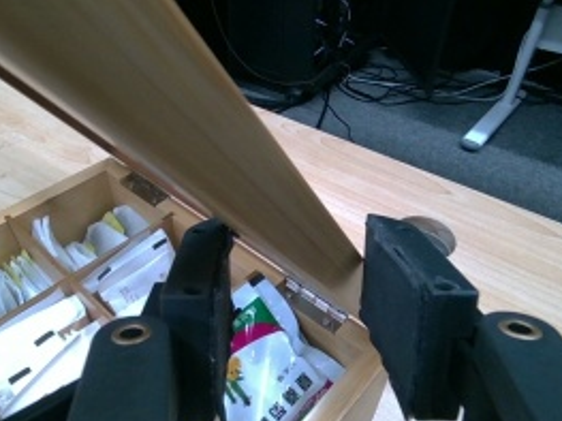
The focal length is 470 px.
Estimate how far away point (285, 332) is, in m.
0.232
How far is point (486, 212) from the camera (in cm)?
39.5
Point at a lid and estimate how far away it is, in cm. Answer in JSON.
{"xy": [82, 33], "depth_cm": 4.3}
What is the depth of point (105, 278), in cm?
25.4
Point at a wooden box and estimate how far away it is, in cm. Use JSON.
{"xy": [75, 201], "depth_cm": 30.6}
